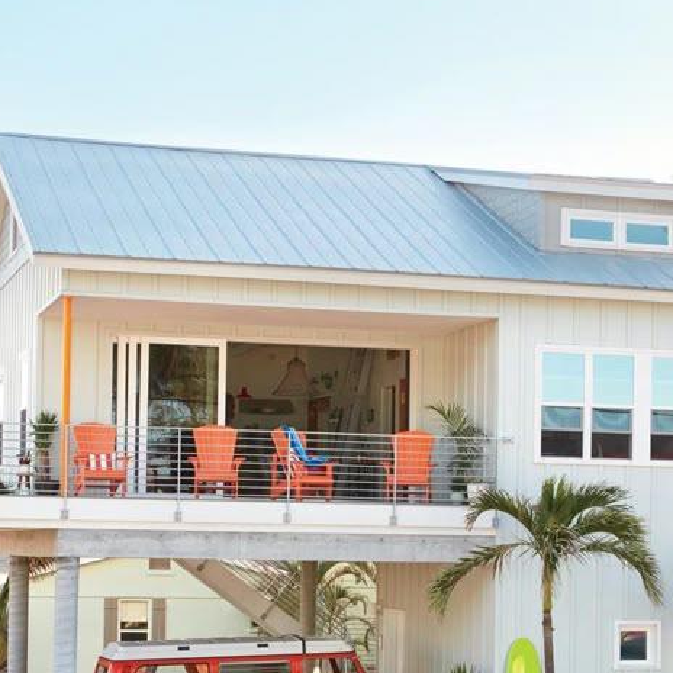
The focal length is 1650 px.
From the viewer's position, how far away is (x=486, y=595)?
21906mm

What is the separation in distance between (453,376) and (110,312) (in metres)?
5.03

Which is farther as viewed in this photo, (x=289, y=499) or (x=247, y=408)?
(x=247, y=408)

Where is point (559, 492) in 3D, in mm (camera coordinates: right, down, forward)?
(2714, 1902, 20103)

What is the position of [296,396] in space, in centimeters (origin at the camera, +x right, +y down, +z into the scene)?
(-63, 96, 2633)

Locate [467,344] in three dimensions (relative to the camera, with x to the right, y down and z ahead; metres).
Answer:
(1.86, 0.11, 23.36)

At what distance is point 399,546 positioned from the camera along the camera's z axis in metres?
21.6

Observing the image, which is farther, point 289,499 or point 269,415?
point 269,415

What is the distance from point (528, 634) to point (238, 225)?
6.70m

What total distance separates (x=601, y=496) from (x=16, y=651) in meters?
10.2

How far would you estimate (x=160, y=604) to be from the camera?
34722 mm

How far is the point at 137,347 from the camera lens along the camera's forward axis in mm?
23097

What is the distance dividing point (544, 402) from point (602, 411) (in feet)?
2.75

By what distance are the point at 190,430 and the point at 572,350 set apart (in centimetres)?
526

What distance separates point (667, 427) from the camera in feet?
73.9

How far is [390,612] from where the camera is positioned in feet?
84.1

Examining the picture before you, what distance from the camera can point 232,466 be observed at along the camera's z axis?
2140 centimetres

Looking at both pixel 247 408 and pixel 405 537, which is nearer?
pixel 405 537

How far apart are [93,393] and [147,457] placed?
1.25 meters

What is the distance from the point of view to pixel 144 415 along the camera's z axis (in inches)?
898

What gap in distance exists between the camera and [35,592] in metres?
34.5
